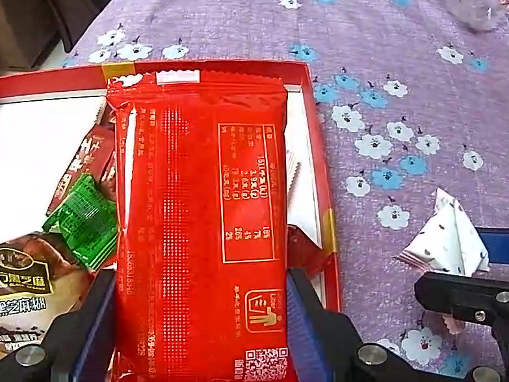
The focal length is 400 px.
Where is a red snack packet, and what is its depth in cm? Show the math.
Pixel: (199, 156)
Endpoints: (118, 244), (285, 244)
Apparent span = 285 - 118 = 167 px
True span ~ 4.8 cm
Distance from the camera = focal length * true span / apparent span = 400 * 4.8 / 167 = 11.5 cm
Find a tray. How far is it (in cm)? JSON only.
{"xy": [0, 165], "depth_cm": 27.6}
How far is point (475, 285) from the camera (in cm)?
13.0
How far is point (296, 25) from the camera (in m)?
0.34
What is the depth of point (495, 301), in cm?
11.6
